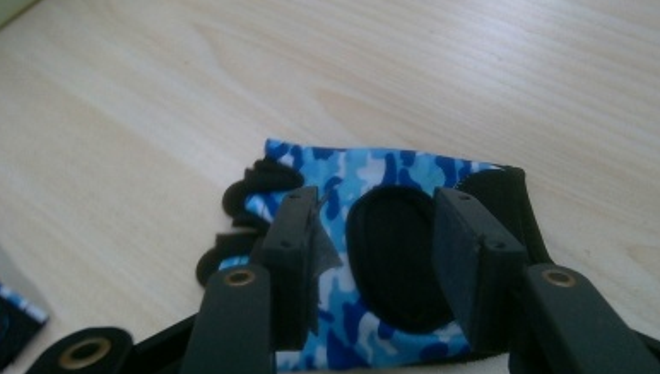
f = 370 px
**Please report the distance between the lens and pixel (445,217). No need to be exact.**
86 mm.

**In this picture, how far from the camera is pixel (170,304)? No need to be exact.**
141 mm.

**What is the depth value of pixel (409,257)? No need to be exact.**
118 mm.

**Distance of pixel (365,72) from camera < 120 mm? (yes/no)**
No.

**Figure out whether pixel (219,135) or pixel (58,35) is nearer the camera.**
Pixel (219,135).

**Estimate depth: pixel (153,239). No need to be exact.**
153 mm.

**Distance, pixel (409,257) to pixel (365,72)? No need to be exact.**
103 mm.

